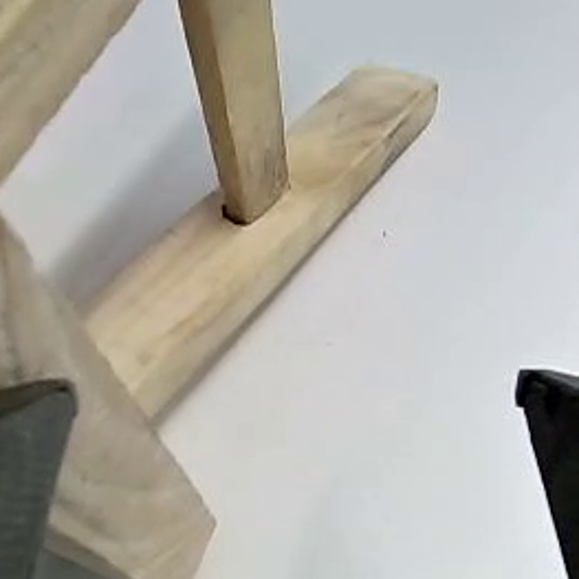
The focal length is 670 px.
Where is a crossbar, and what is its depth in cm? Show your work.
Position in the image: (234, 47)
Endpoints: (190, 46), (273, 38)
Size in pixels = √((273 - 190)² + (46 - 38)²) = 83 px
Actual size ≈ 2.4 cm
Distance from the camera = focal length × actual size / size in pixels = 670 × 2.4 / 83 = 19.4 cm
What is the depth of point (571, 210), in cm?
24.7
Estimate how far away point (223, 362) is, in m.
0.224
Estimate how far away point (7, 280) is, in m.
0.091
